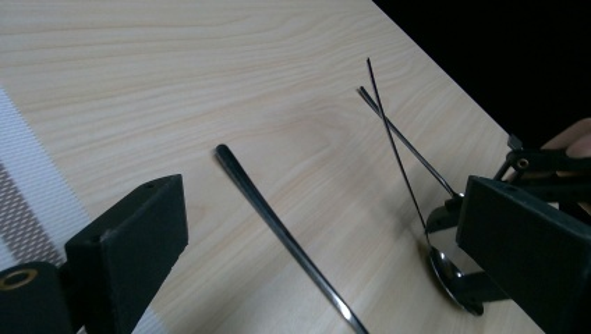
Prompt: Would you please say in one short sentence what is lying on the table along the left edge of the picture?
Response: It is a woven mat, like a placemat, with a white border and a brownish-grey patterned area.

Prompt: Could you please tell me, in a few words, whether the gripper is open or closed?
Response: It is open.

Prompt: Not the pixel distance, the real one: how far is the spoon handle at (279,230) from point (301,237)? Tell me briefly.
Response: Looks like 1.5 centimeters.

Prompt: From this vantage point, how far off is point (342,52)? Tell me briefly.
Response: Close to 33.4 centimeters.

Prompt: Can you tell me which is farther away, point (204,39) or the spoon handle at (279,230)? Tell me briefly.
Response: Looks like point (204,39).

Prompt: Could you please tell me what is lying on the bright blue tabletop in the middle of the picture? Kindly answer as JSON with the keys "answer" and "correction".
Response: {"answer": "a long, thin, shiny dark metal handle", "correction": "The tabletop is not bright blue; it is light-coloured with a wood grain."}

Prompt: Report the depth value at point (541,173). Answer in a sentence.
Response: That's 17.1 centimeters.

